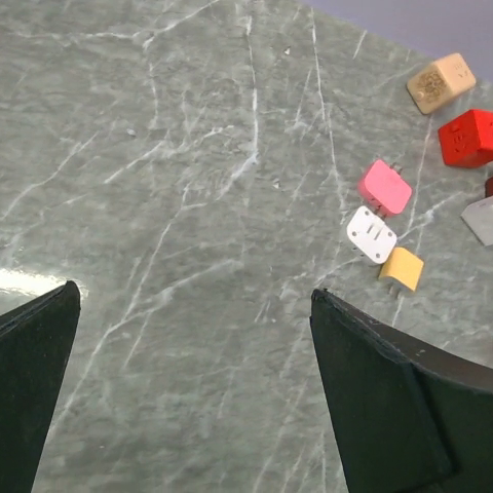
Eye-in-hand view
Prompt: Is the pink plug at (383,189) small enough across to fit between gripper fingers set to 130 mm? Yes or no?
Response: Yes

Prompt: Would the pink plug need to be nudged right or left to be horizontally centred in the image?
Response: Left

